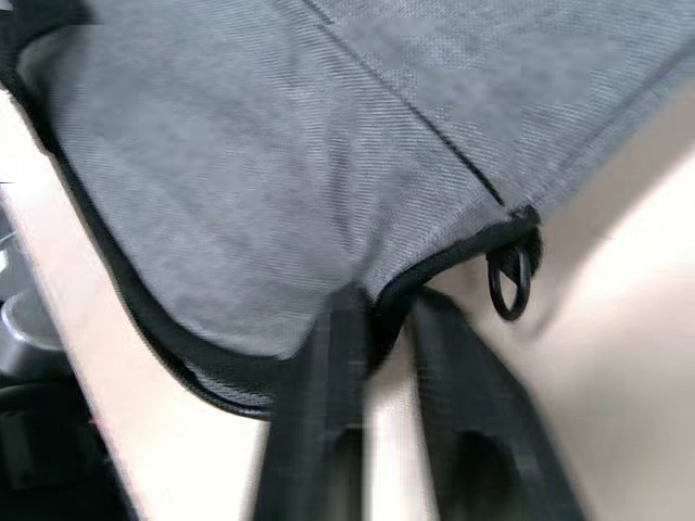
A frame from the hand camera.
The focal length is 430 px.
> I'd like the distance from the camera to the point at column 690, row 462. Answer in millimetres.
84 mm
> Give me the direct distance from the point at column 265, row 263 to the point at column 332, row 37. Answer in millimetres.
60 mm
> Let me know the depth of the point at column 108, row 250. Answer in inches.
6 in
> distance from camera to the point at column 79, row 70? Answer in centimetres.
17 cm
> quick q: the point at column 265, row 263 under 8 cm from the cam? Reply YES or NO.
NO
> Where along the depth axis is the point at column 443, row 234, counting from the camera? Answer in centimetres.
8 cm
